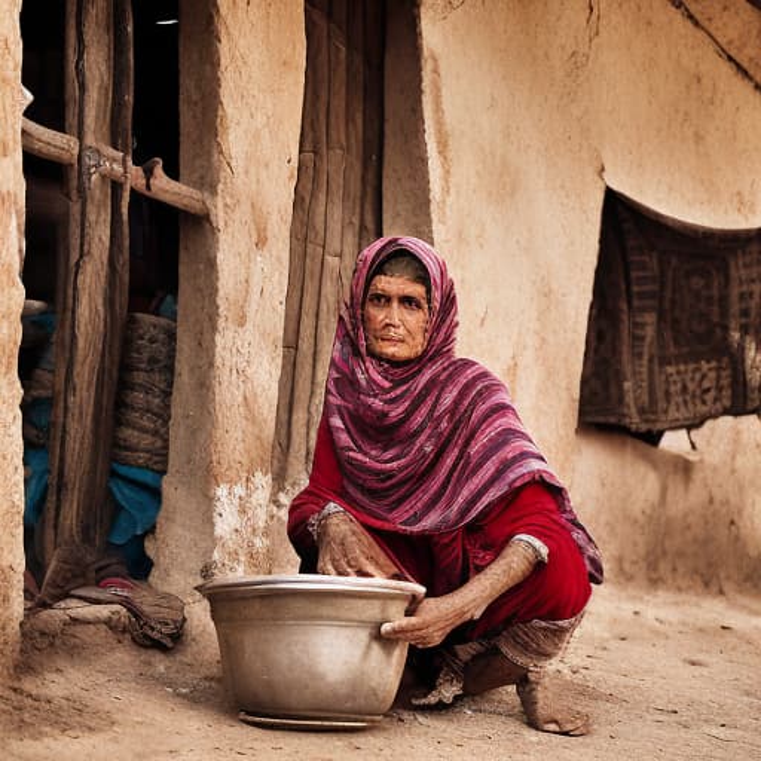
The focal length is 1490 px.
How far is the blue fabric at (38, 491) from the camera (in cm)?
402.3
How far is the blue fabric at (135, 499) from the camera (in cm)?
420.7
